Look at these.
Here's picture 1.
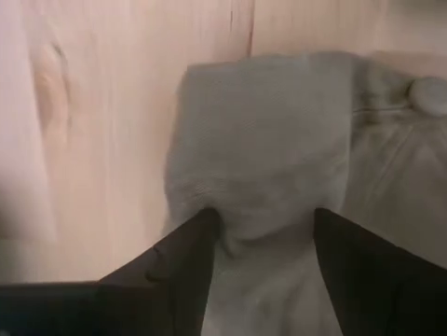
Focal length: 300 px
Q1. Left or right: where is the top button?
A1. right

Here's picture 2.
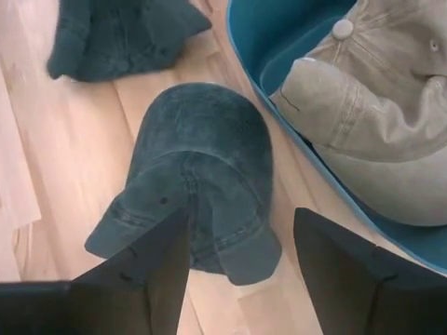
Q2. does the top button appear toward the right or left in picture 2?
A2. right

